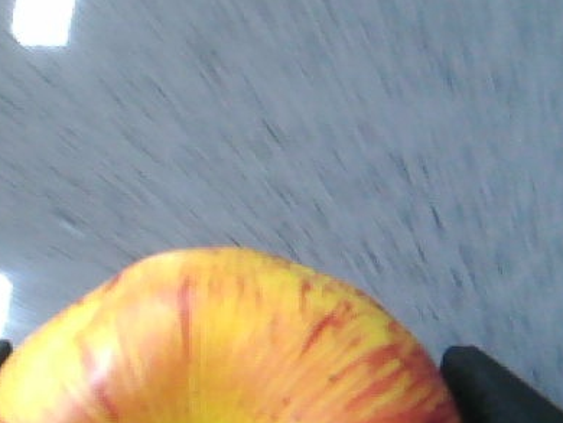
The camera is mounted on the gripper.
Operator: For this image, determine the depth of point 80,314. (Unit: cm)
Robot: 9.1 cm.
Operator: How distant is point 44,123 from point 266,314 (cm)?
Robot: 24.2 cm.
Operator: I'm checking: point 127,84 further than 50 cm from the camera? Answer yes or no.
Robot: No.
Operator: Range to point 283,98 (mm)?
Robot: 300 mm.
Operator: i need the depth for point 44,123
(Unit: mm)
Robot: 302 mm.
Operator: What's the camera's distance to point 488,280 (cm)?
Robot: 26.5 cm.
